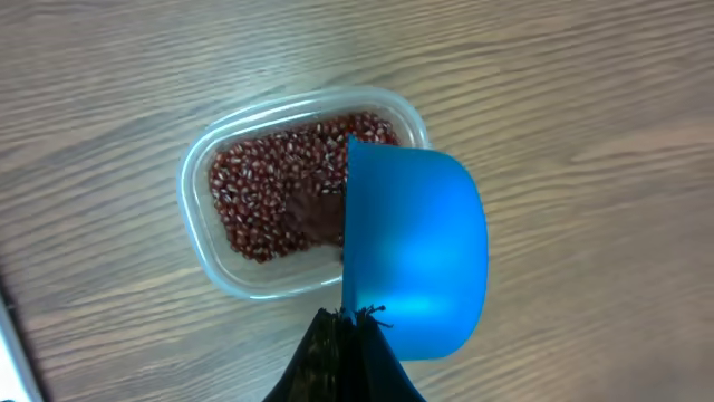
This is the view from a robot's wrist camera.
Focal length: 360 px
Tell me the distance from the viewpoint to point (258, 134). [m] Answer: 0.238 metres.
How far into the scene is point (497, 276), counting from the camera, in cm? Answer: 33.6 centimetres.
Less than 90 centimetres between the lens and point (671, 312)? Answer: Yes.
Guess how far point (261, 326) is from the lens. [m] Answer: 0.300 metres.
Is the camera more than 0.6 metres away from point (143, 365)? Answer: No.
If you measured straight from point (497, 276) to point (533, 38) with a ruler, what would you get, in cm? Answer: 21.7 centimetres.
